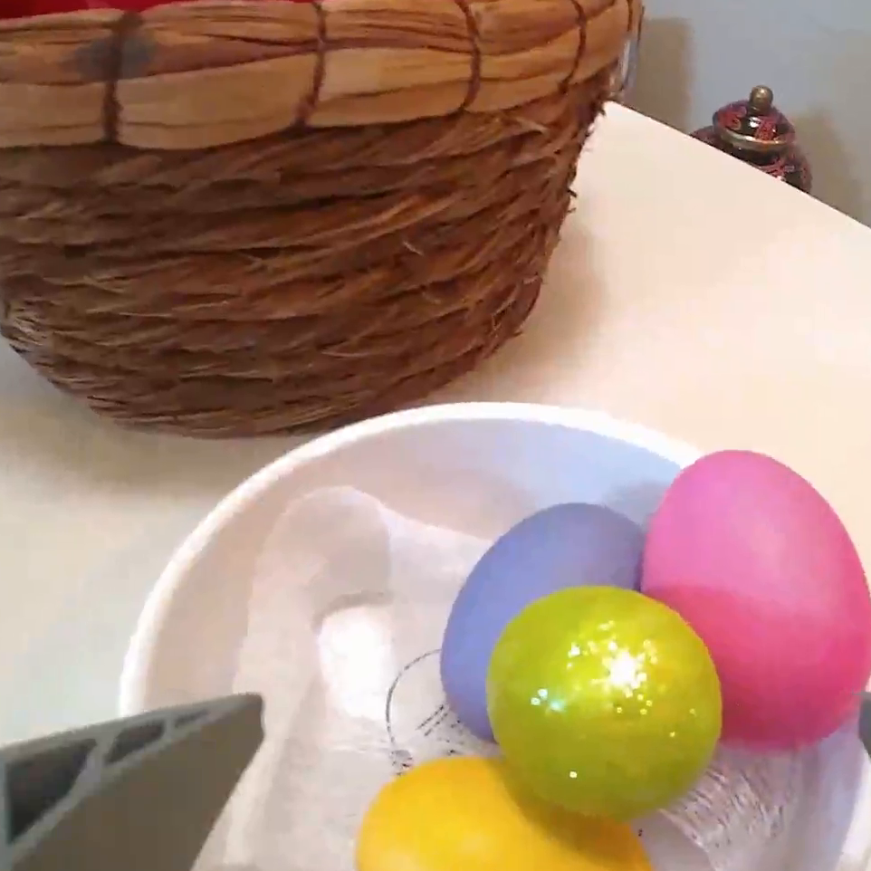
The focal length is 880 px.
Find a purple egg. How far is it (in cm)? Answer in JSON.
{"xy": [574, 543], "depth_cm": 17.5}
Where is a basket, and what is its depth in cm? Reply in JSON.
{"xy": [228, 213], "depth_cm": 20.6}
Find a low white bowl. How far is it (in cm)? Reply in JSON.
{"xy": [775, 837], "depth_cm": 15.2}
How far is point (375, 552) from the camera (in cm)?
20.2
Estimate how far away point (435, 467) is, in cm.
20.7
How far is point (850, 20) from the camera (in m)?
1.31
